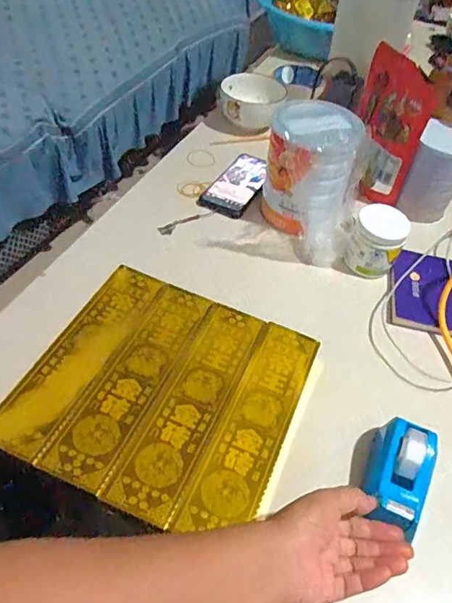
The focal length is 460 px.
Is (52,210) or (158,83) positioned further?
(158,83)

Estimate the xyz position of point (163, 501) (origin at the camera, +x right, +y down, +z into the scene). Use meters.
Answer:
(-0.056, 0.179, 0.417)

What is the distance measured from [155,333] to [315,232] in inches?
12.00

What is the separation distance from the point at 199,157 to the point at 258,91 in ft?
0.661

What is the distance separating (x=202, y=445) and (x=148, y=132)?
1.190m

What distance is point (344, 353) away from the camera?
1.925 feet

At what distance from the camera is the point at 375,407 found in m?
0.547

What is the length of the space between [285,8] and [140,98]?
1.535ft

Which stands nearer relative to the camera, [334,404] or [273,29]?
[334,404]

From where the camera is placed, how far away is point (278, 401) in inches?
19.40

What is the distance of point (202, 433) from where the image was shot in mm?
463

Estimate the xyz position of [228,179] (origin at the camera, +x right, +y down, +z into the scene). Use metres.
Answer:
(0.004, -0.203, 0.769)

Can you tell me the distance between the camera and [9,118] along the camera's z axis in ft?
3.671

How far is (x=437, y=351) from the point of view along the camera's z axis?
1.910 ft

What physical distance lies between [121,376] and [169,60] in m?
1.253

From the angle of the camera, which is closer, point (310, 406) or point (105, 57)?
point (310, 406)

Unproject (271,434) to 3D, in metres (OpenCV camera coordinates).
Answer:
(0.046, 0.135, 0.466)

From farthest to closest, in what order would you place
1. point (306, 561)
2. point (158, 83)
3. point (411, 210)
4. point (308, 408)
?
point (158, 83), point (411, 210), point (308, 408), point (306, 561)

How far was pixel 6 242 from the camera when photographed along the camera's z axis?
120.7 centimetres

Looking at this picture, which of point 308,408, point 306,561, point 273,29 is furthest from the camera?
point 273,29

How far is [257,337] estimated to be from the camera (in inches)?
21.09

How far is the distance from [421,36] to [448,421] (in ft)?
3.994

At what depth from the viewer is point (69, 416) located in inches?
18.50
